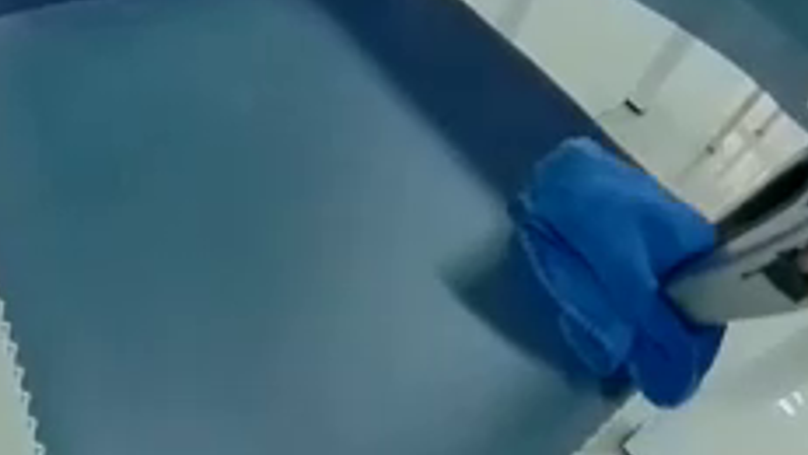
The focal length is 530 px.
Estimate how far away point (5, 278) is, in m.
0.195
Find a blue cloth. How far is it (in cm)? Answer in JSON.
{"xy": [610, 236], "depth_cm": 24.0}
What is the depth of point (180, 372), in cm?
19.8
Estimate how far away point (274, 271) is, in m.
0.234
